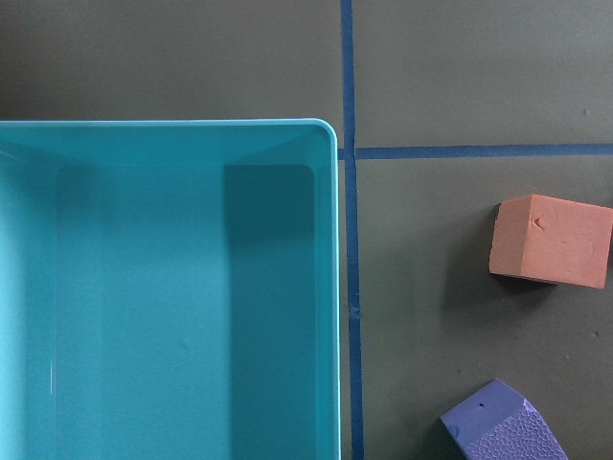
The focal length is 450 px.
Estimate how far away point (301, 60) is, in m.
0.382
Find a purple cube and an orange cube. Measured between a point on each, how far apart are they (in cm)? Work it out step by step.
Purple cube: at (496, 425), depth ≈ 32.1 cm
Orange cube: at (550, 240), depth ≈ 32.4 cm
Offset in the image plane ≈ 14.0 cm
Depth offset = 32.4 − 32.1 = 0.3 cm
Total distance = √(offset in the image plane² + depth offset²) = √(14.0² + 0.3²) = 14.0 cm
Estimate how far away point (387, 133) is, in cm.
38.2
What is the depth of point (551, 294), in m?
0.381
